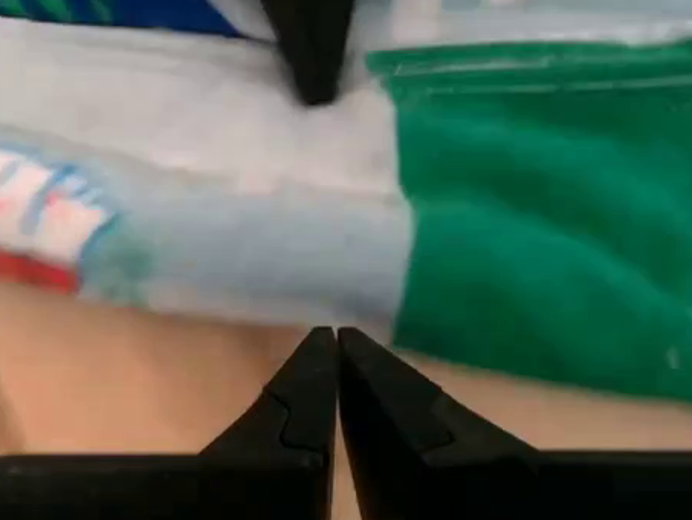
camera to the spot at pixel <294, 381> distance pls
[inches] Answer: 3.0 in
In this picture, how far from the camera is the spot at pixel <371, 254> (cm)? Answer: 13.6 cm
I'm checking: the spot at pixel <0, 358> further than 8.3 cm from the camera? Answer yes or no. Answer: yes
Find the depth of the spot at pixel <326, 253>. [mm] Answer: 135 mm
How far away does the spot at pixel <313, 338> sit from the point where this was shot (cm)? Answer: 9.6 cm
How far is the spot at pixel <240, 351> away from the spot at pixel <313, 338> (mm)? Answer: 66 mm
